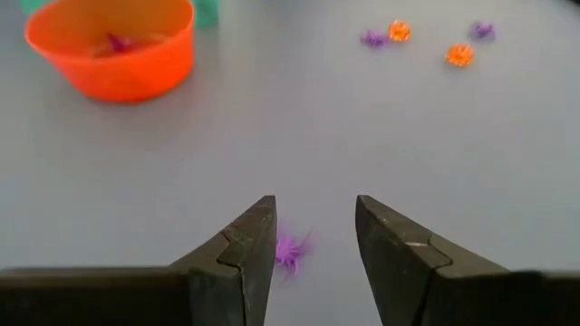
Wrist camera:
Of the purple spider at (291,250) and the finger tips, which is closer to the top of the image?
The finger tips
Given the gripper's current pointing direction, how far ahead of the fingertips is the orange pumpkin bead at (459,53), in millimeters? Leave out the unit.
210
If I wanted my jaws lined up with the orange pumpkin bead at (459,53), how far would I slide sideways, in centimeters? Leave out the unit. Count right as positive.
16.0
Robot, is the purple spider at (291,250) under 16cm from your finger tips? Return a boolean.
True
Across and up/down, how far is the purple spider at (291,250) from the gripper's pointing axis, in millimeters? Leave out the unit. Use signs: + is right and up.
[-8, -48]
